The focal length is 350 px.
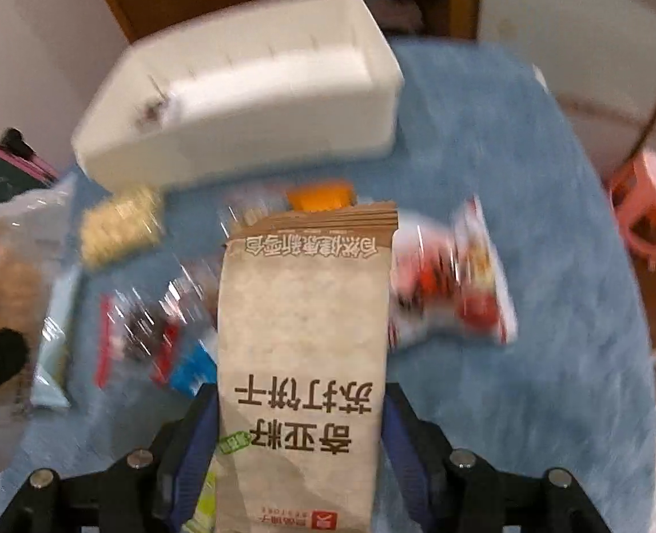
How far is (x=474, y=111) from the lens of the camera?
1.109ft

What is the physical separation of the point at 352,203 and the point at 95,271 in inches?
10.24

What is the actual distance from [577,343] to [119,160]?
42.3 centimetres

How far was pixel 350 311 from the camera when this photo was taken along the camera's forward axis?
0.364 ft

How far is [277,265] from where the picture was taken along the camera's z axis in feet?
0.378

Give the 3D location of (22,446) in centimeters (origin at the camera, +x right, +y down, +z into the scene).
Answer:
(-30.6, 17.5, 21.5)

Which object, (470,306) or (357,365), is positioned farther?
(470,306)

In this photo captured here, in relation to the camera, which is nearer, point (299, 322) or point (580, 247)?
point (299, 322)

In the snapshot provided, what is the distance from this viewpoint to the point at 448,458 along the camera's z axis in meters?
0.073

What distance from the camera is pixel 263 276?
0.115 meters

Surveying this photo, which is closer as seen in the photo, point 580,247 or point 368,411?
point 368,411

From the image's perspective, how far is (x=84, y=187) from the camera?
1.213 ft

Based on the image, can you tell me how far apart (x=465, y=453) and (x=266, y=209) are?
23.2cm

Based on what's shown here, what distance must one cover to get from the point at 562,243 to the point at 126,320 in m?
0.383

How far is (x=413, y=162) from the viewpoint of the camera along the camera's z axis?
1.014 feet

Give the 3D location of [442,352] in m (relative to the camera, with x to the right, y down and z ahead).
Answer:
(0.079, 0.057, 0.225)

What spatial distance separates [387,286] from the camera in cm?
11.3
